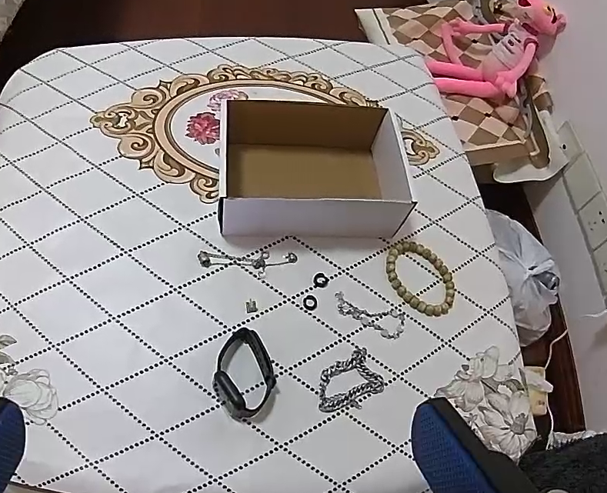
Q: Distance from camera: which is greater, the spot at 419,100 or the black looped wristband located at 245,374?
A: the spot at 419,100
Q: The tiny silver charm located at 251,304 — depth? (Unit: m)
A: approximately 0.428m
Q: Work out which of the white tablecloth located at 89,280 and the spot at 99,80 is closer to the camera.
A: the white tablecloth located at 89,280
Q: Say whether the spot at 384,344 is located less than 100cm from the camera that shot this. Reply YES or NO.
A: YES
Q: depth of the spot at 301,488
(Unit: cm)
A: approximately 36.6cm
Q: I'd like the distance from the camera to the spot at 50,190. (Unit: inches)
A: approximately 17.8in
